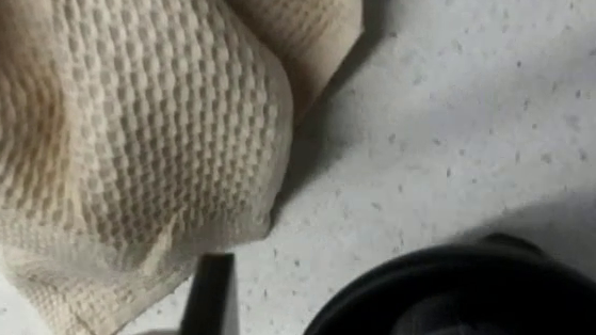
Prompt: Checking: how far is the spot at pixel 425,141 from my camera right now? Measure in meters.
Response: 0.276 meters.

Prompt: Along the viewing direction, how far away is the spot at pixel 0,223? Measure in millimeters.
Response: 238 millimeters.

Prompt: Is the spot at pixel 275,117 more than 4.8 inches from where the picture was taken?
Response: Yes.

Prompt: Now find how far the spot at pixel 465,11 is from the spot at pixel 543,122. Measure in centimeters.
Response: 4.6 centimeters.

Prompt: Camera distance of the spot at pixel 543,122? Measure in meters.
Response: 0.267 meters.

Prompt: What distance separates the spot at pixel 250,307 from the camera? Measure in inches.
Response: 12.0 inches.

